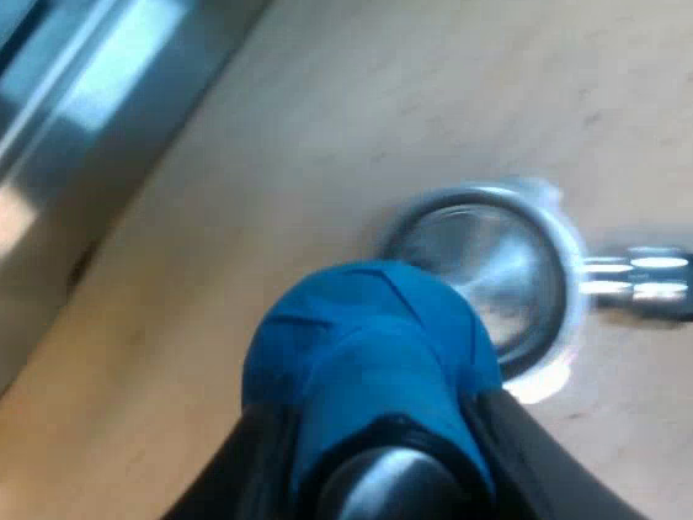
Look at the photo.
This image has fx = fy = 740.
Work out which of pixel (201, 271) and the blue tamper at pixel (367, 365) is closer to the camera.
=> blue tamper at pixel (367, 365)
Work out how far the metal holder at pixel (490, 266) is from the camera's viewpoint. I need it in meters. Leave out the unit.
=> 0.218
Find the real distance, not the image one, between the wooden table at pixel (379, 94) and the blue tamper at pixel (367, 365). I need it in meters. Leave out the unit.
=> 0.151
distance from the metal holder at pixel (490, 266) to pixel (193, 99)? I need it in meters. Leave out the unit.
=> 0.106
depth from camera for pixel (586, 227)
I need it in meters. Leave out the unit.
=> 0.241
